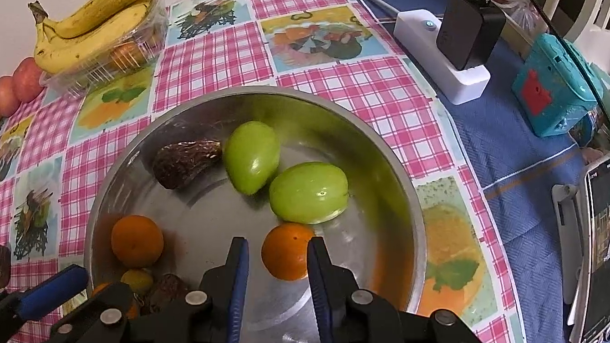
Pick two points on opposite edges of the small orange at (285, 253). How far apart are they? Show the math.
Physical span ≈ 3.5 cm
Edge pixels: (280, 279), (292, 222)
Span in pixels = √((292 − 280)² + (279 − 222)²) = 58 px
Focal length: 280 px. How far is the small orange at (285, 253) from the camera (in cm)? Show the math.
Distance = focal length × physical span / span in pixels = 280 × 3.5 / 58 = 16.9 cm
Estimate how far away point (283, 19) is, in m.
0.31
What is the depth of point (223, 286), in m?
0.09
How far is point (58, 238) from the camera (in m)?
0.22
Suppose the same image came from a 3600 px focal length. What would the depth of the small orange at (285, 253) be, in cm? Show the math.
Distance = focal length × physical span / span in pixels = 3600 × 3.5 / 58 = 217.2 cm
